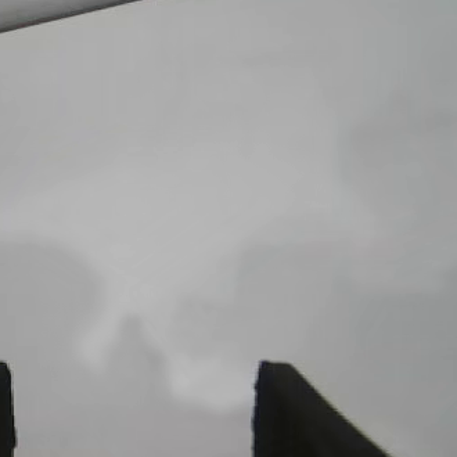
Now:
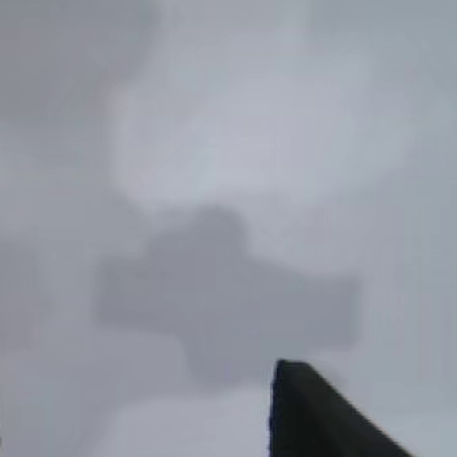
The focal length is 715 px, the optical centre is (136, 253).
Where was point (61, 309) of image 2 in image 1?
out of view
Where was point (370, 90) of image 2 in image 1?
out of view
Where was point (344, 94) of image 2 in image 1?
out of view
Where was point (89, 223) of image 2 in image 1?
out of view
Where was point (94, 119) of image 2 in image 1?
out of view
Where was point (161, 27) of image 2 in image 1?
out of view
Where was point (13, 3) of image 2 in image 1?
out of view
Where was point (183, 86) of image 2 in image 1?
out of view
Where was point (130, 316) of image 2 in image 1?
out of view
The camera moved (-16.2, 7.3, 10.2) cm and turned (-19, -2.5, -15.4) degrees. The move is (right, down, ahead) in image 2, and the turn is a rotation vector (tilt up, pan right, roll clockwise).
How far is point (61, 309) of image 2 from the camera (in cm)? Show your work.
Match in image 1: out of view, so can't triangulate
Depth by eye ≈ 19.6 cm
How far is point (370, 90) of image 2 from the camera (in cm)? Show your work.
Match in image 1: out of view, so can't triangulate
Depth by eye ≈ 18.6 cm
